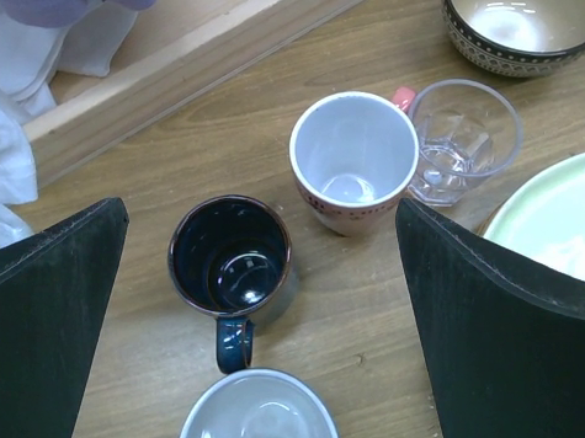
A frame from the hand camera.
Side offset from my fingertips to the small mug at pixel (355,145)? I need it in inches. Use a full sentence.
The side offset from the fingertips to the small mug at pixel (355,145) works out to 2.1 inches right.

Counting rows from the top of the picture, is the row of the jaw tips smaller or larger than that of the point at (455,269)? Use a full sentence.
The row number is smaller for the jaw tips.

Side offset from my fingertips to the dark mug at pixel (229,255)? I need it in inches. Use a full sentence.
The side offset from the fingertips to the dark mug at pixel (229,255) works out to 1.0 inches left.

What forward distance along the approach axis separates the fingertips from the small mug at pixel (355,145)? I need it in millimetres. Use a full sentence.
The approach depth from the fingertips to the small mug at pixel (355,145) is about 116 millimetres.

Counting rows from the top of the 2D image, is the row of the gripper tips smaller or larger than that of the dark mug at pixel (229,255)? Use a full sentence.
The row number is smaller for the gripper tips.

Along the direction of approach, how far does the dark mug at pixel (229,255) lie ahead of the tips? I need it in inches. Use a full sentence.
The remaining forward travel before the fingers are even with the dark mug at pixel (229,255) is 2.5 inches.

